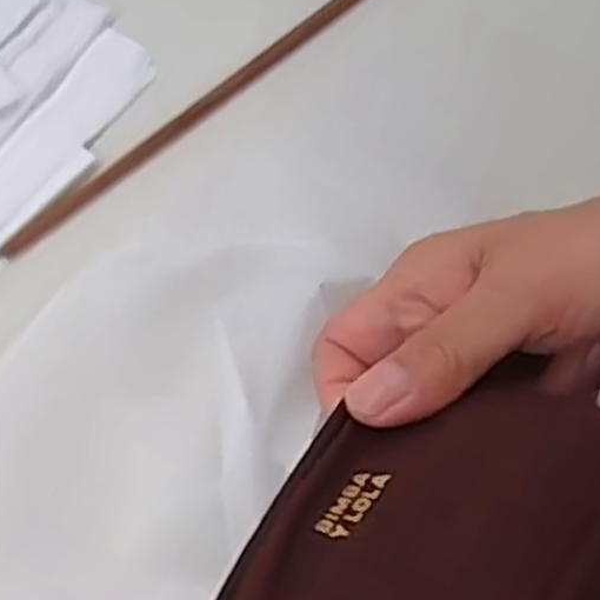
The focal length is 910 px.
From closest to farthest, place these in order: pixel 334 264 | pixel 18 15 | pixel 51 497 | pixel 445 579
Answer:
pixel 445 579, pixel 51 497, pixel 334 264, pixel 18 15

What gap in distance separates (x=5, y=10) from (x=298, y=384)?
0.220 meters

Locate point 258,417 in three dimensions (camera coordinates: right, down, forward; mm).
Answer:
(-12, 33, 262)

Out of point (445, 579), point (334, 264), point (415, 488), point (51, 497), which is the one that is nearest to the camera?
point (445, 579)

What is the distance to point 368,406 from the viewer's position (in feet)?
0.823

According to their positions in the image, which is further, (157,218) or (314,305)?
(157,218)

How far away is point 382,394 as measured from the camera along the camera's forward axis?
251mm

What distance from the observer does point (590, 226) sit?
259 mm

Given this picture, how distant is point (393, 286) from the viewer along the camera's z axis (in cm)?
27.0

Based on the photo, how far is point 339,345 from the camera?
0.275 m

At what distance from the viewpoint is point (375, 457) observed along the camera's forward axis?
0.798ft

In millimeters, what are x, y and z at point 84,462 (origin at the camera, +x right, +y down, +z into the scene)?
(-63, 47, 271)

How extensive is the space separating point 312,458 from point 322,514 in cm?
1.8

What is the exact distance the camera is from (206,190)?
0.336 meters

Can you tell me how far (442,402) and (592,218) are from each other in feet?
0.230

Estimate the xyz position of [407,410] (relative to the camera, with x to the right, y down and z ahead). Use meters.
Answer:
(0.029, 0.029, 0.248)

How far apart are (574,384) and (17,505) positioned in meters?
0.162

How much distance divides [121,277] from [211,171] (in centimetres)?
6.0

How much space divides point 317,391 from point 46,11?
0.696 ft

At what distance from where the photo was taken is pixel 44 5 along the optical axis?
0.376m

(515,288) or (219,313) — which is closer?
(515,288)

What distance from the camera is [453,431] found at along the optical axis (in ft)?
0.790

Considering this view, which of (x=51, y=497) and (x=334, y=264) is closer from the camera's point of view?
(x=51, y=497)
